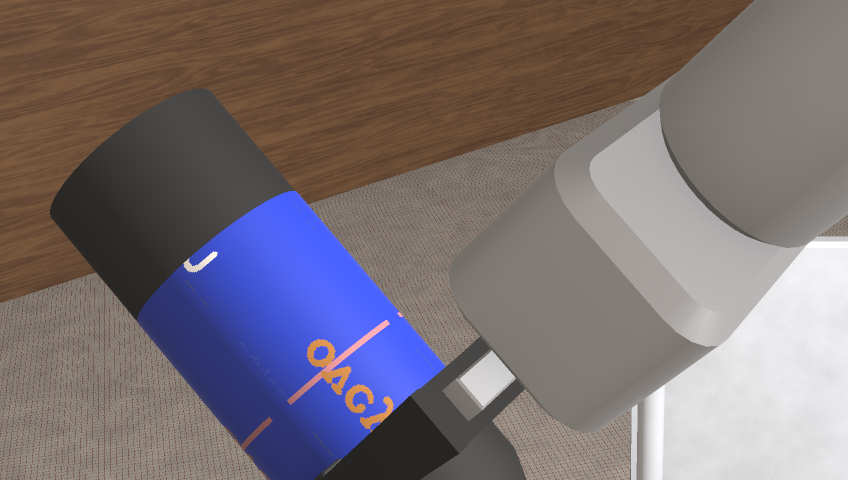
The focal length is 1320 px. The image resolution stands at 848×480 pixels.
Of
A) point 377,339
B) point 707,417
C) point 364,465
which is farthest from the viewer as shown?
point 707,417

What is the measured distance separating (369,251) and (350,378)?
10.092 feet

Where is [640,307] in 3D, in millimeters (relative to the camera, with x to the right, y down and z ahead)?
(41, 13, 252)

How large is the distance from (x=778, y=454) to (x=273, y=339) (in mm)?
1129

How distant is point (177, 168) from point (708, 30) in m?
4.461

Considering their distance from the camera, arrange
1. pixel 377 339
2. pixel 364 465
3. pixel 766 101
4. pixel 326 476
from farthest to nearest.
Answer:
pixel 377 339
pixel 326 476
pixel 364 465
pixel 766 101

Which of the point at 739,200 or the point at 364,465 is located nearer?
the point at 739,200

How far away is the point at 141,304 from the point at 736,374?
1.072 metres

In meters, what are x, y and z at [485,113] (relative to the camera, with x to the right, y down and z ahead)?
(0.191, -0.392, 4.084)

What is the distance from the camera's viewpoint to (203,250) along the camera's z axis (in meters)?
0.358

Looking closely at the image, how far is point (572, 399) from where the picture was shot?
0.270 metres

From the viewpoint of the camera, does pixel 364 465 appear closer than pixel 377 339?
Yes

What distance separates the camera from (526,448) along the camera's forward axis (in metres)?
2.532

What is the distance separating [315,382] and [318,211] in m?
3.360

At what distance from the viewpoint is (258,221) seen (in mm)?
363

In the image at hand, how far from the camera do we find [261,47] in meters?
3.511

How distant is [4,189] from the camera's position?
317.5 centimetres

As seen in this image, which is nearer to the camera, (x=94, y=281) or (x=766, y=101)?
(x=766, y=101)

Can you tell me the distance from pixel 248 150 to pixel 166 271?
0.143 feet

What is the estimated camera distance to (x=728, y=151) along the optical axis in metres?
0.262

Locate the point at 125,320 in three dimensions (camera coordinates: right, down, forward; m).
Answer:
(-0.709, 0.191, 3.130)

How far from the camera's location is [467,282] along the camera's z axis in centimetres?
27.5

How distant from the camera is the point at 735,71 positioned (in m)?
0.260
